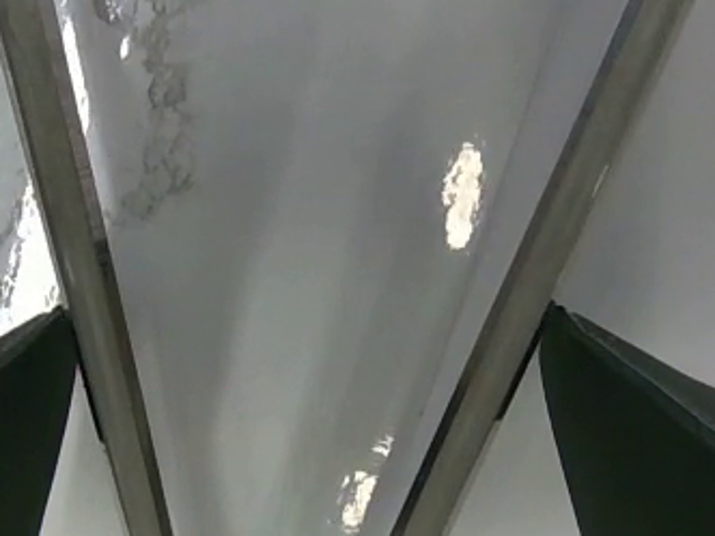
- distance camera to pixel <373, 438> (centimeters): 16
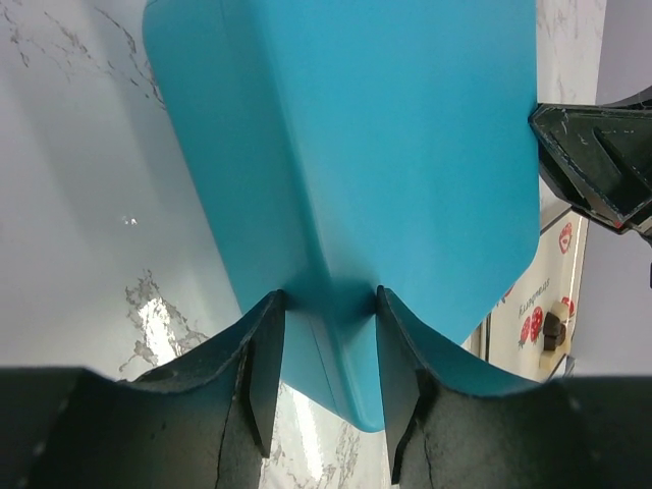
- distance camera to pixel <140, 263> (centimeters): 15
